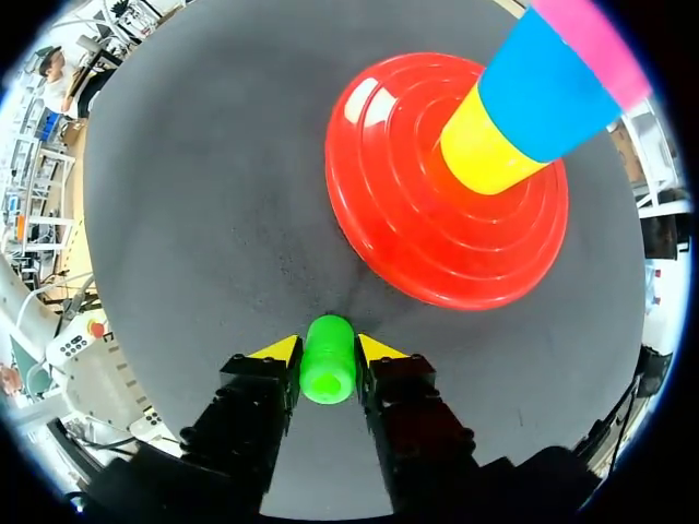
distance camera the small green plastic cylinder at 328,377
Give it in inches.
Approx. 2.9 inches
So which is further, pixel 372,144 or pixel 267,177?
Pixel 267,177
In this picture, how far from the camera is pixel 298,180? Give it in inches.
Approx. 5.2 inches
